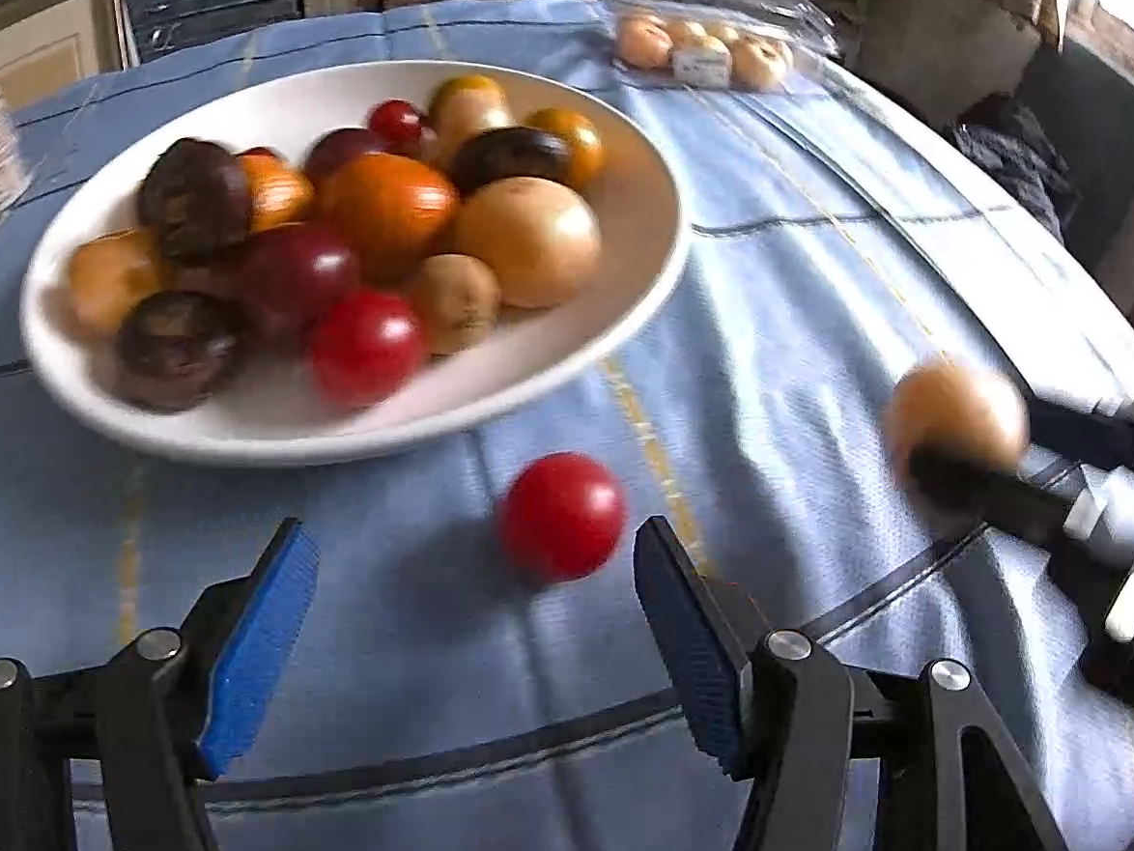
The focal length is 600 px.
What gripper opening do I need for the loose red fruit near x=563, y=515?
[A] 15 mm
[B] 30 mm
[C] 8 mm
[B] 30 mm
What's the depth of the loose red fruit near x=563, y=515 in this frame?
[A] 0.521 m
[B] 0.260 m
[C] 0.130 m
[C] 0.130 m
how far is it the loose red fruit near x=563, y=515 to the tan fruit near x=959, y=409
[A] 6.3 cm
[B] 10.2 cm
[B] 10.2 cm
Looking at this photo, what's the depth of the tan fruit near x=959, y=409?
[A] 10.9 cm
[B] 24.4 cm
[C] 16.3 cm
[A] 10.9 cm
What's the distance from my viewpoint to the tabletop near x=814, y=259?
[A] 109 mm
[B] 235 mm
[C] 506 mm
[B] 235 mm
